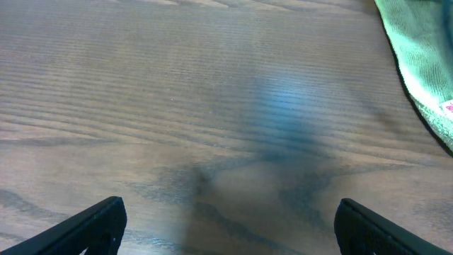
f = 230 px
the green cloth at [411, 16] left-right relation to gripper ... right
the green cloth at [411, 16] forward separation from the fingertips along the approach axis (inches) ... 8.5
